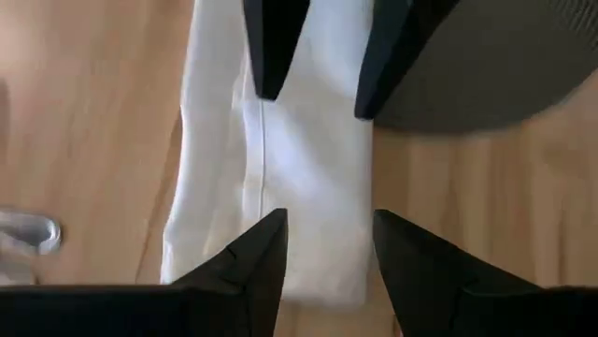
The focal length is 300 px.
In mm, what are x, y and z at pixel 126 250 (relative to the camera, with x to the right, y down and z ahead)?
(-121, 55, 209)

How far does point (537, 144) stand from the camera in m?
0.250

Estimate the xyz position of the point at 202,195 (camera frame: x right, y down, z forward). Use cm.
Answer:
(-7.0, 1.7, 21.4)

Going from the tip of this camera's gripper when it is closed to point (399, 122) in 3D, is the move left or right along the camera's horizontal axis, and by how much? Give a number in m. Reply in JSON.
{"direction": "right", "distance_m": 0.069}

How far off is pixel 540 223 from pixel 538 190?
26 millimetres

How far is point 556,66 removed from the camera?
26.7 centimetres

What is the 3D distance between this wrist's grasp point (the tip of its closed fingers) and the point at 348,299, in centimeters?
11.2

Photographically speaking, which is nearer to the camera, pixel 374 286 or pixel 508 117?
pixel 374 286

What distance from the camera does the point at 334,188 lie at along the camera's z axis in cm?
21.4

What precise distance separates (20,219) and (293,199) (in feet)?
0.629

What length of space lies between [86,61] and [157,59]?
5.6 centimetres

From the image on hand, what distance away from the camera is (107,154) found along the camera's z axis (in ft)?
0.736

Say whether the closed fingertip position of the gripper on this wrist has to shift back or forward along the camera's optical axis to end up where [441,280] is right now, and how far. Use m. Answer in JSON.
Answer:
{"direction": "back", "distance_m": 0.046}

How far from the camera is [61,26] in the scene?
0.249 m

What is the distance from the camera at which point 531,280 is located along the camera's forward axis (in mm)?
221

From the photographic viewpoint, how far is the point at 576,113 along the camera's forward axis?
25.9 centimetres

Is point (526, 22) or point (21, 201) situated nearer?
point (21, 201)

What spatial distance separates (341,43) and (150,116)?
0.524 feet

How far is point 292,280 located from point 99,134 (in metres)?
0.181

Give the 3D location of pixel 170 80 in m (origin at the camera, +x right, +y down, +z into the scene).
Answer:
(-0.105, -0.074, 0.243)

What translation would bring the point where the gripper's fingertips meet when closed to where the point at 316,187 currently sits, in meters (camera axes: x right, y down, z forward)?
(0.001, -0.008, 0.105)

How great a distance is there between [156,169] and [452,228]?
227 mm

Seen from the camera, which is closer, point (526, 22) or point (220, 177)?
point (220, 177)

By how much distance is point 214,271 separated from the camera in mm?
62

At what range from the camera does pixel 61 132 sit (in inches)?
8.93
